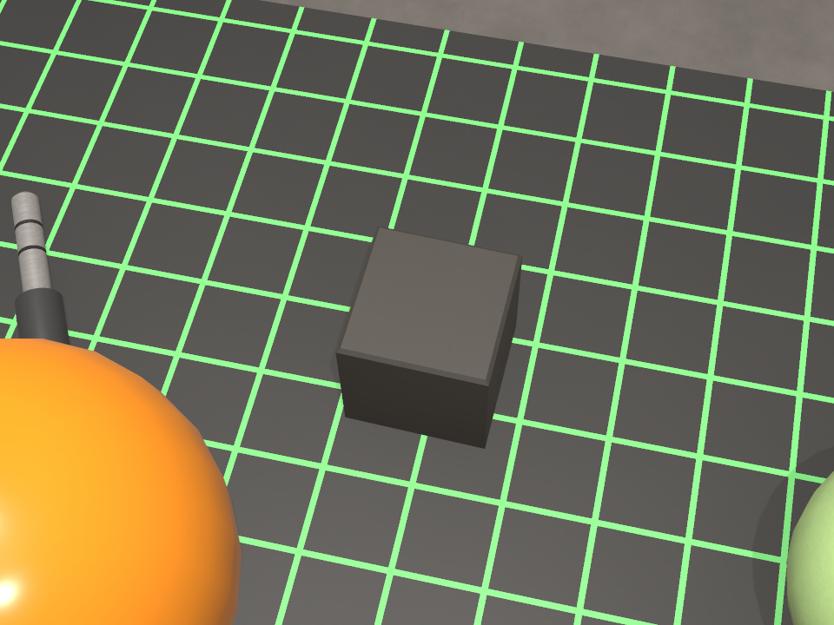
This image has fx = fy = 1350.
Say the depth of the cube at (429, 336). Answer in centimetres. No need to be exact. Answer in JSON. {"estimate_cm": 27}
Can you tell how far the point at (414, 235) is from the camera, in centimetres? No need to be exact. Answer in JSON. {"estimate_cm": 29}
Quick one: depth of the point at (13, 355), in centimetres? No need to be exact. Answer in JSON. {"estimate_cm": 23}
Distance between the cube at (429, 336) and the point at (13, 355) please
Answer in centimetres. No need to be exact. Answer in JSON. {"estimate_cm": 8}
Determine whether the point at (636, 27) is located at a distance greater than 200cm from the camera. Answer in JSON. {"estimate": false}
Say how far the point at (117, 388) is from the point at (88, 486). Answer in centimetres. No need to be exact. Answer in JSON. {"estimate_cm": 2}
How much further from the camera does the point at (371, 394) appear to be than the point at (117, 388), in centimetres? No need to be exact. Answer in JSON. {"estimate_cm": 5}
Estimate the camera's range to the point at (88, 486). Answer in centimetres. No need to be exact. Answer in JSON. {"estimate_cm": 21}
